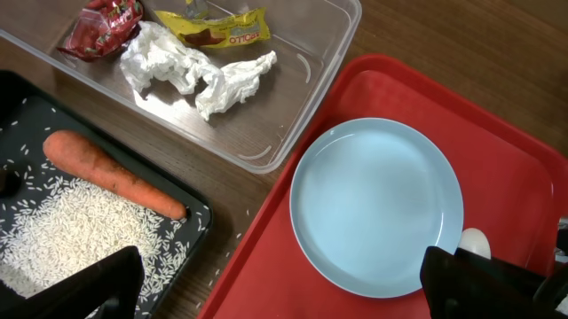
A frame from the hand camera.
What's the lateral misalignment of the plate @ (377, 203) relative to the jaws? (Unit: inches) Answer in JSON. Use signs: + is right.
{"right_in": 4.1}

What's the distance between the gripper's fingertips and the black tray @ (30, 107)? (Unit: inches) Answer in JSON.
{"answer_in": 14.4}

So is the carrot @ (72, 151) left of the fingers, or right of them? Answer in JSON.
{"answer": "left"}

